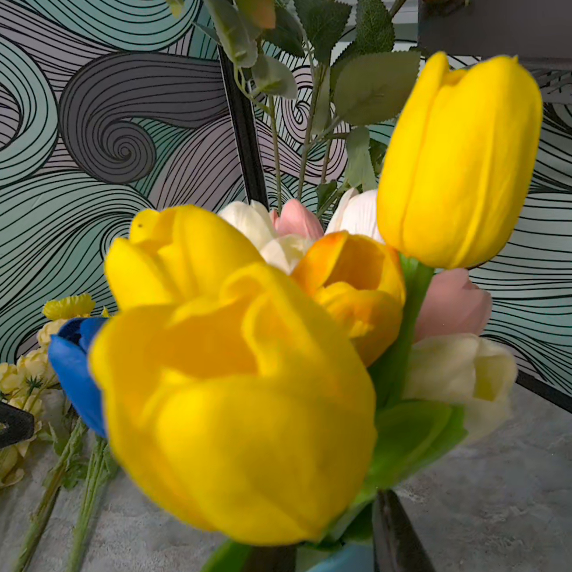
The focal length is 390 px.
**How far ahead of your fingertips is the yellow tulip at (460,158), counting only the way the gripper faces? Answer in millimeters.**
24

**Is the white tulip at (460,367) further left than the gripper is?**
Nope

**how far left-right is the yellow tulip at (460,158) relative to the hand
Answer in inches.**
1.1 to the right

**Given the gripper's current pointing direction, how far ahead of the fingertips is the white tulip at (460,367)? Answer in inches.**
0.9

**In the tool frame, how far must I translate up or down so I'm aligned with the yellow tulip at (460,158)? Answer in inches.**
2.9 up

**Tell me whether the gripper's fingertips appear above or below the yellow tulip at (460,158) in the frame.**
Below

